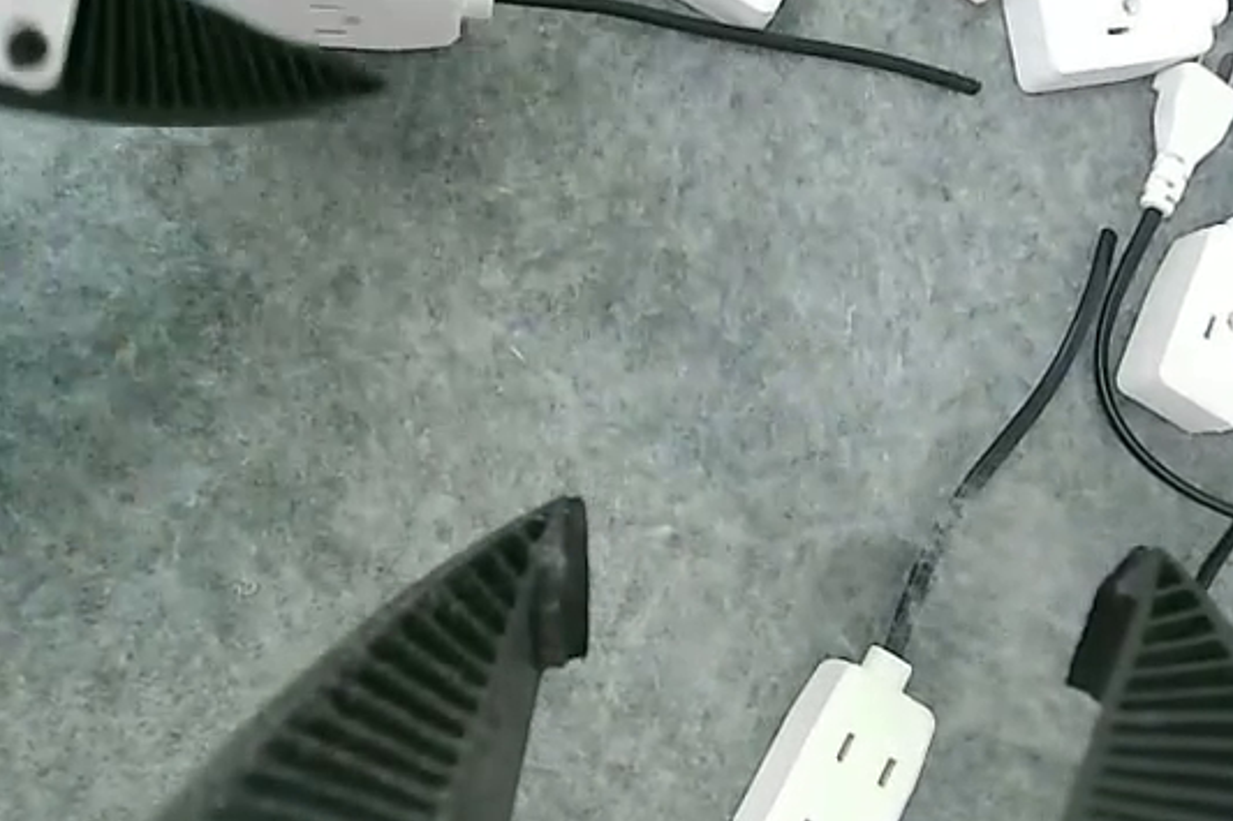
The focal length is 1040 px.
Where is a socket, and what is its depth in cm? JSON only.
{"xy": [838, 773], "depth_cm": 24.4}
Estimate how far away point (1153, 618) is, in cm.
10.9
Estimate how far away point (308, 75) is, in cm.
16.9
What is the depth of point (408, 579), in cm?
24.6
